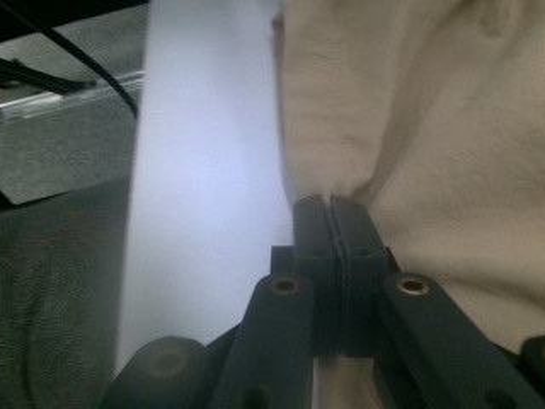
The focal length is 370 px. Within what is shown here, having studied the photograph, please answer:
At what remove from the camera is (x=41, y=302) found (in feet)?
0.822

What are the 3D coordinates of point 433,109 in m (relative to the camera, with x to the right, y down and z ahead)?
(0.058, -0.034, 0.130)

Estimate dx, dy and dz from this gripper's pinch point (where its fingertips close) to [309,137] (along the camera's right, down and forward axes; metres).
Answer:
(-0.002, -0.030, 0.020)

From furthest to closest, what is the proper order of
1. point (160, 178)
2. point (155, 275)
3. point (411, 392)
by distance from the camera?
point (160, 178)
point (155, 275)
point (411, 392)

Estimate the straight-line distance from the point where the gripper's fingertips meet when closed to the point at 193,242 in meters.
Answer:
0.048

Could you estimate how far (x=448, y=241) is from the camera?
0.320 feet

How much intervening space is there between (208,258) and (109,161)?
1.134 metres

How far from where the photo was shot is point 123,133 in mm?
1192

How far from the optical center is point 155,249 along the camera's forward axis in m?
0.133

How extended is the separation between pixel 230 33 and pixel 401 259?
147mm

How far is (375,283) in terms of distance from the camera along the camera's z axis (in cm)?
7.7

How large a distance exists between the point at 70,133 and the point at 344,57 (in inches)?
50.93

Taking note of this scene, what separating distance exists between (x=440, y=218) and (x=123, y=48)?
154.9 cm

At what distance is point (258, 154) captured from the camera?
0.146 meters

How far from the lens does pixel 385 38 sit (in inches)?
6.08

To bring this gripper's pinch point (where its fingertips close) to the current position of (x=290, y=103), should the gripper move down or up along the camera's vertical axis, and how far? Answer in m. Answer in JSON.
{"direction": "up", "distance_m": 0.046}

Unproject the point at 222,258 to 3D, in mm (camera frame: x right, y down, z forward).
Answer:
(-17, 18, 127)

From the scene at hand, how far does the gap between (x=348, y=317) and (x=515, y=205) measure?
63 millimetres

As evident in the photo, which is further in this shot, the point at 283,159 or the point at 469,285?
the point at 283,159

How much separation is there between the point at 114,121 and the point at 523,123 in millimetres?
1280

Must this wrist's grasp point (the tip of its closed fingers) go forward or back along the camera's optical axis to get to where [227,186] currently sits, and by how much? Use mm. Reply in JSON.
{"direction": "forward", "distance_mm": 30}

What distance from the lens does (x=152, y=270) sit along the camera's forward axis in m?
0.129

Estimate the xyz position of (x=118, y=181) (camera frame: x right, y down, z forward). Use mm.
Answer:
(-121, -18, 298)

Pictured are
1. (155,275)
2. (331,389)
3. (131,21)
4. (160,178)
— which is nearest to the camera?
(331,389)

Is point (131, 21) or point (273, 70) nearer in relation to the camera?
point (273, 70)

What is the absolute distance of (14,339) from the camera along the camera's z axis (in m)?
0.246

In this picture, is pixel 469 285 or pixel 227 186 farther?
pixel 227 186
